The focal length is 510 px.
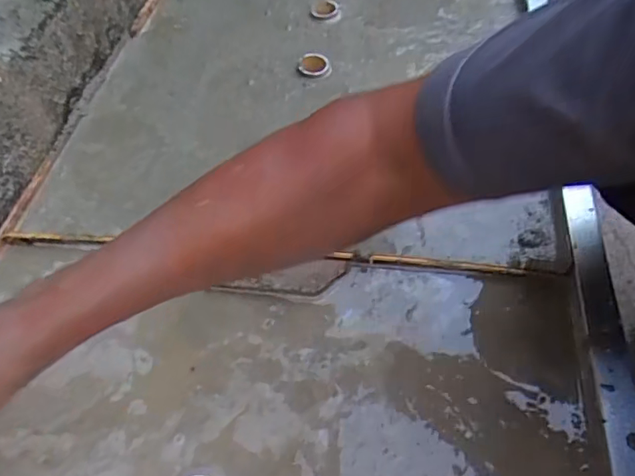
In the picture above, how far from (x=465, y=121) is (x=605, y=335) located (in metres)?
0.276

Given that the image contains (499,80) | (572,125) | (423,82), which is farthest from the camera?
(423,82)

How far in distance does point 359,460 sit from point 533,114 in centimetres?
29.3

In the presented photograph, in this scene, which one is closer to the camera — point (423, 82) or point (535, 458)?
point (423, 82)

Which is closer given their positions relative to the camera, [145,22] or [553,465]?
[553,465]

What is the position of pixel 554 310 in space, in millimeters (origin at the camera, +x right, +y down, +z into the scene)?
(212, 65, 455)

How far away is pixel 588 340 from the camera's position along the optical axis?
16.65 inches

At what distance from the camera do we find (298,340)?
0.464 m

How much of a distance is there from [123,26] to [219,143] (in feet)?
0.944

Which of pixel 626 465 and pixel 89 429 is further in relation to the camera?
pixel 89 429

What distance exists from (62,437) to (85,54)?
48.8cm

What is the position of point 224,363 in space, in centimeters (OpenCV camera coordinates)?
(-8.3, 11.2, 45.6)

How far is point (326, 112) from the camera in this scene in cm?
30.6

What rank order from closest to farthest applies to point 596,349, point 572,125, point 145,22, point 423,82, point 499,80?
point 572,125 < point 499,80 < point 423,82 < point 596,349 < point 145,22

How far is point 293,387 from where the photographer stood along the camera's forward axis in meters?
0.438

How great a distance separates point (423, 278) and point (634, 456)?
0.211 metres

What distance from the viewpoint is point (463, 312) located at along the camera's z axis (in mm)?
469

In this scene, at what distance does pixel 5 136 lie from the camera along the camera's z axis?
0.551 metres

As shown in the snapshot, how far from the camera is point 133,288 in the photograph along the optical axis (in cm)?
31.3

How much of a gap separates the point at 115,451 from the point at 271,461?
0.131 metres

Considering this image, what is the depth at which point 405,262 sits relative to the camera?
49.5 cm

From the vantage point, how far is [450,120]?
0.256m

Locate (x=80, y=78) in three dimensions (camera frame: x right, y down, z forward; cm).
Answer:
(-31.4, -21.1, 66.8)
